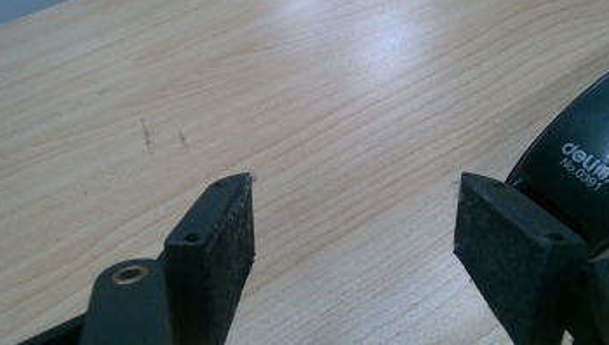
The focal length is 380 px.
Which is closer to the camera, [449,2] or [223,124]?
[223,124]

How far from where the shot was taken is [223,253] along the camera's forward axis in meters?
0.08

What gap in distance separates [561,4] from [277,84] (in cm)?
20.5

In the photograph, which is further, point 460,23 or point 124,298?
point 460,23

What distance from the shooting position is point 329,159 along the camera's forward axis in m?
0.21

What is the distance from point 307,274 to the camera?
0.552ft

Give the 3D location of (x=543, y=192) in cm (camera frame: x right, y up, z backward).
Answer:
(8.5, -0.7, -13.0)

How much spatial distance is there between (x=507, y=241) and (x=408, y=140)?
0.13m

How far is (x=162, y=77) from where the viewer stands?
11.36 inches

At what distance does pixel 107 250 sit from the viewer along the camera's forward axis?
0.20 m

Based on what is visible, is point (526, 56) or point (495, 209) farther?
point (526, 56)

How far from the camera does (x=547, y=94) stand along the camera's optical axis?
20.8 cm

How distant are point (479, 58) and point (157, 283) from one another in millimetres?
239

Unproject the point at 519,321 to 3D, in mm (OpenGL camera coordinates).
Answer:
(43, -30, -73)

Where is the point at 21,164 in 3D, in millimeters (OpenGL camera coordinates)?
(-186, 5, -254)

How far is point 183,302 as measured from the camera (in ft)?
0.24

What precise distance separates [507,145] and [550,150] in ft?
0.21

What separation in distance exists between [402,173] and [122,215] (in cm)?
15.3

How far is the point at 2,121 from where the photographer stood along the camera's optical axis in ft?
0.96

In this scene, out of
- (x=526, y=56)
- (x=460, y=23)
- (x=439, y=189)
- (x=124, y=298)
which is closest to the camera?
(x=124, y=298)

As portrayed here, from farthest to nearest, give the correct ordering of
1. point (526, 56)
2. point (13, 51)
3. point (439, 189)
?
point (13, 51) → point (526, 56) → point (439, 189)

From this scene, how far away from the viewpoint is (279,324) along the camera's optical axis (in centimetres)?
15.6

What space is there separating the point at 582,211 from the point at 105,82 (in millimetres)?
316
